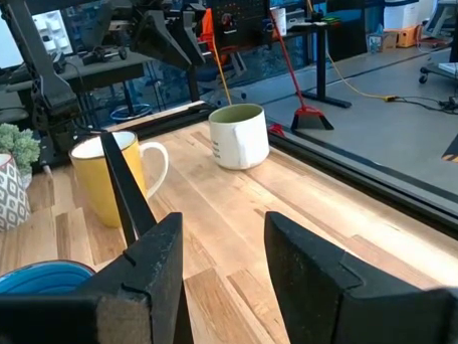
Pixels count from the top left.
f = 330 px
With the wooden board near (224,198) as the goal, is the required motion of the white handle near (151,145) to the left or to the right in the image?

right

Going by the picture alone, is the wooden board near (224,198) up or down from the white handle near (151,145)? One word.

down

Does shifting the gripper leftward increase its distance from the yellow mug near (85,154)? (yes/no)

no

